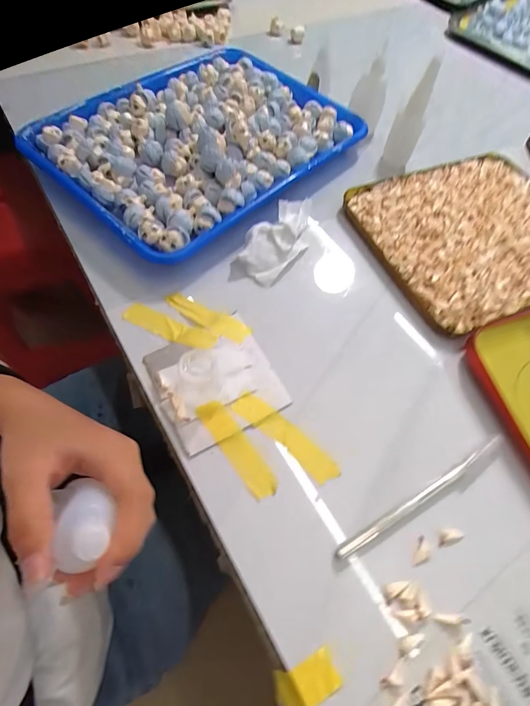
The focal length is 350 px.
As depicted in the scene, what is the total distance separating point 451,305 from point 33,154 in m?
0.432

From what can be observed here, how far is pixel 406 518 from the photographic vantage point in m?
0.243

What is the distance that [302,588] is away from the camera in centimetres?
22.2

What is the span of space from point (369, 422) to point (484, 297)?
172 mm

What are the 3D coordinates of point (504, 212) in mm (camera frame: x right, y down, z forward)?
(260, -152, 377)

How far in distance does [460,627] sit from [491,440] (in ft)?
0.423

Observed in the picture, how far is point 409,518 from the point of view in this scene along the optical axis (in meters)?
0.243

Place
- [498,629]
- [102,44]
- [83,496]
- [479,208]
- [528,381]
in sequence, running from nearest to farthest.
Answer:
1. [83,496]
2. [498,629]
3. [528,381]
4. [479,208]
5. [102,44]

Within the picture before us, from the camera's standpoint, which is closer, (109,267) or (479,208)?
(109,267)

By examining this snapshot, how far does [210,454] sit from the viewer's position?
25.6 centimetres

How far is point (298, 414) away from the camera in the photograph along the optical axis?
27.2cm

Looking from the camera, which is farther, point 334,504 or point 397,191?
point 397,191

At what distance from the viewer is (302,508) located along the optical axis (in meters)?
0.244

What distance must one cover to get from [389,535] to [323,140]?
41.0cm

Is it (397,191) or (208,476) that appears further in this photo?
(397,191)

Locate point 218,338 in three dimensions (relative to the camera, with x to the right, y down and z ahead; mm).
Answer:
(-39, -13, 293)

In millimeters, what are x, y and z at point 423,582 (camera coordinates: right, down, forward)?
(104, 151, 227)

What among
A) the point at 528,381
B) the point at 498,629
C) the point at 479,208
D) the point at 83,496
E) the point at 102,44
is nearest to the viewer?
the point at 83,496

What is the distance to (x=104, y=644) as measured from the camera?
31.7cm

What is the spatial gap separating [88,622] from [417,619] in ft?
0.917

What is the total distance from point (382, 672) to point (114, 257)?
1.201 feet

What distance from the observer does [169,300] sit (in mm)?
313

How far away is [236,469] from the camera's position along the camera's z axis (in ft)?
0.830
